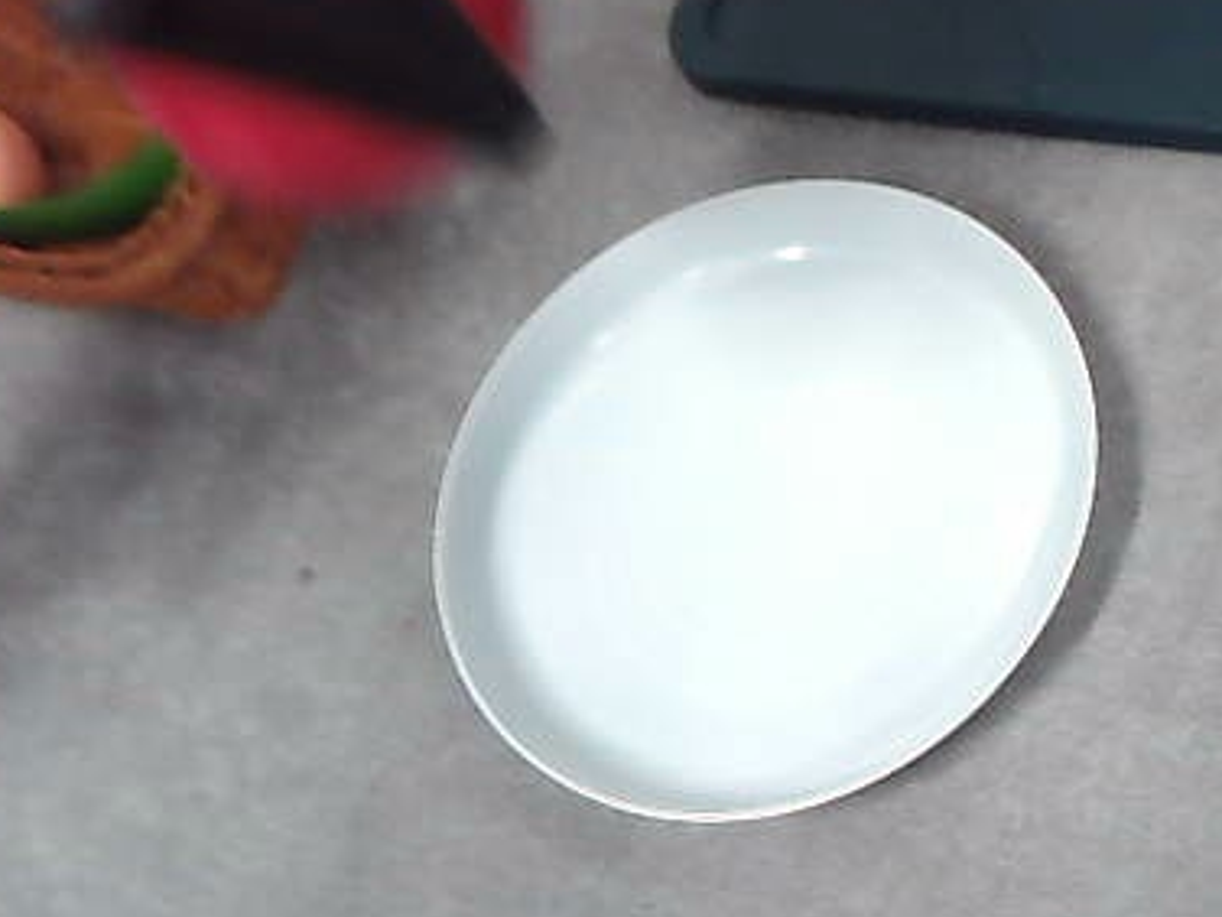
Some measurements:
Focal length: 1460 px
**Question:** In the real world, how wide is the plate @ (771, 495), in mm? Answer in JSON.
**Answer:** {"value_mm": 186}

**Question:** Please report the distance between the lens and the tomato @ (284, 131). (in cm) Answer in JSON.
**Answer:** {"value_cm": 26.9}

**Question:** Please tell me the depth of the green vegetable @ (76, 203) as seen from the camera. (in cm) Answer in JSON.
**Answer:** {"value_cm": 46.2}

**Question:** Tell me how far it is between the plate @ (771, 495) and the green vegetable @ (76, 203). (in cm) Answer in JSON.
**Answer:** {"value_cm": 24.9}

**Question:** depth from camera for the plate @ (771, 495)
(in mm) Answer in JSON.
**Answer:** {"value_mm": 401}

